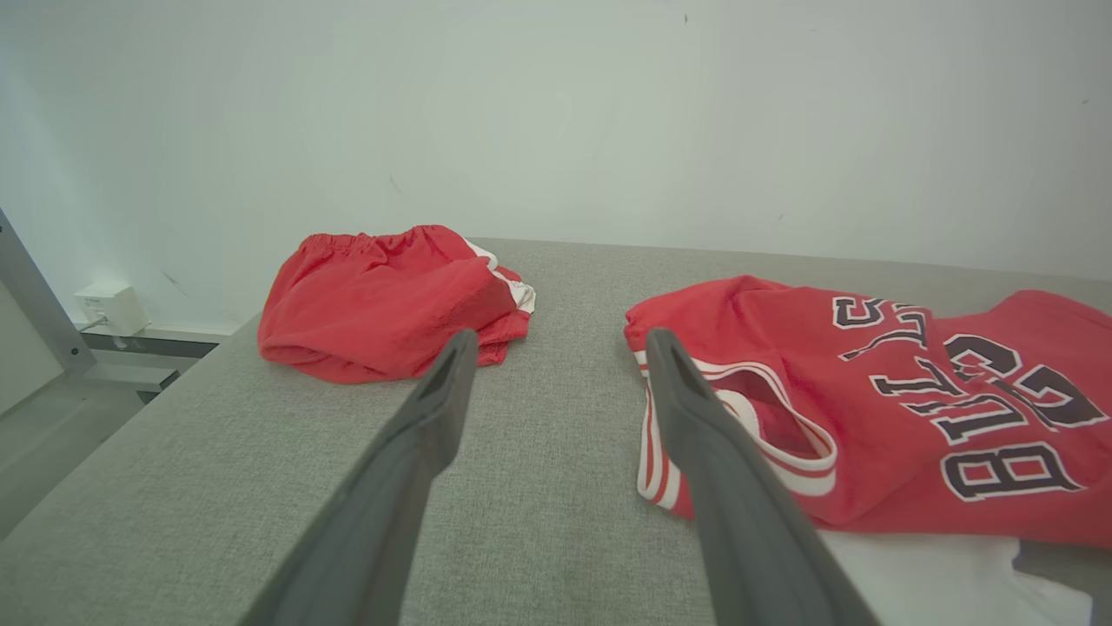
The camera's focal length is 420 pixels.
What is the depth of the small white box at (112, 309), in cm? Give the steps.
Real size ≈ 10.7 cm
Opposite edges: (99, 283), (125, 336)
Size in pixels = √((125 - 99)² + (336 - 283)²) = 59 px
Depth = focal length · real size / size in pixels = 420 · 10.7 / 59 = 76.2 cm
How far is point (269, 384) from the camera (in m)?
0.280
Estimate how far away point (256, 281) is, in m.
0.724
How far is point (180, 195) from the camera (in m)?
0.654
